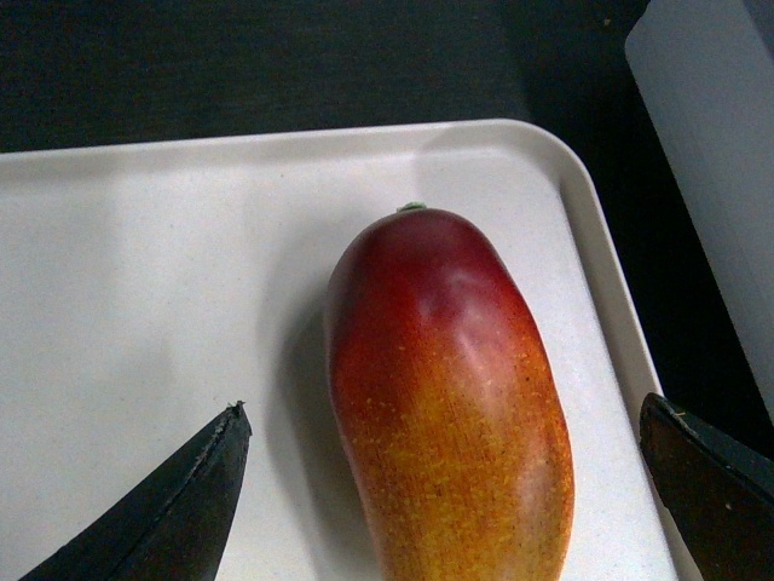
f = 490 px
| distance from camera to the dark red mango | 4.2 inches |
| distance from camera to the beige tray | 6.7 inches |
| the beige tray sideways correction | 3.8 inches left |
